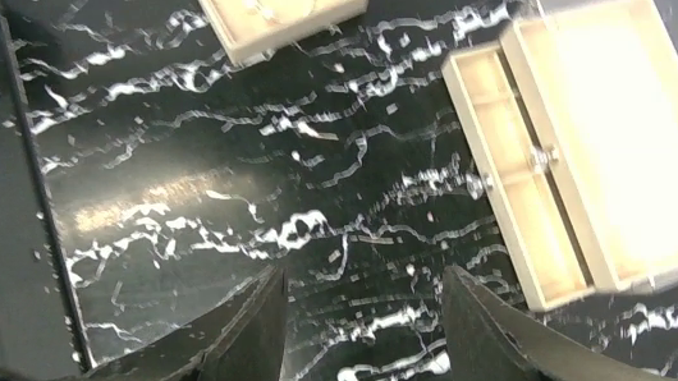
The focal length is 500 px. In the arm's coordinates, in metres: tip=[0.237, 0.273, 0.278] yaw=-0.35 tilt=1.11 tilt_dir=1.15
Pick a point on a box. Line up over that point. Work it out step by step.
Box: pixel (622, 156)
Spot straight below the gripper: (319, 309)
Offset right in the image: about 0.246 m
Offset up in the image: about 0.122 m
Image right, in the arm's axes = (cos(yaw), sin(yaw)) = (cos(-0.35), sin(-0.35)) = (0.939, -0.343)
Image up, in the arm's axes = (-sin(yaw), cos(yaw)) = (0.343, 0.939)
Move = offset right * image right + offset up * image up = 0.246 * (0.939, -0.343) + 0.122 * (0.343, 0.939) = (0.273, 0.030) m
Target = tip + move = (0.237, 0.273) + (0.273, 0.030) = (0.510, 0.303) m
Length of the move = sqrt(0.273^2 + 0.030^2) = 0.275 m
Already lined up (within 0.02 m)? 0.275 >= 0.02, so no
